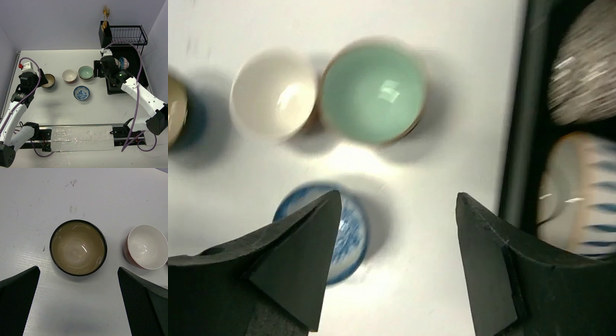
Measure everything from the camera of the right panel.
Query: Question for the scene: gripper goes 0.55 m ahead in its facing direction — is the mint bowl at (x=373, y=91) still beyond it? Answer yes or no.
Result: no
Query: Give the lateral move that would center the gripper on the blue bowl at (x=348, y=236). [m]
Result: For the blue bowl at (x=348, y=236): 0.069 m left.
Query: left or right for the mint bowl at (x=373, y=91)
Result: I'd say left.
Query: Distance from the jaw tips to the blue bowl at (x=348, y=236) along the approach axis, in m?
Result: Around 0.084 m to go.
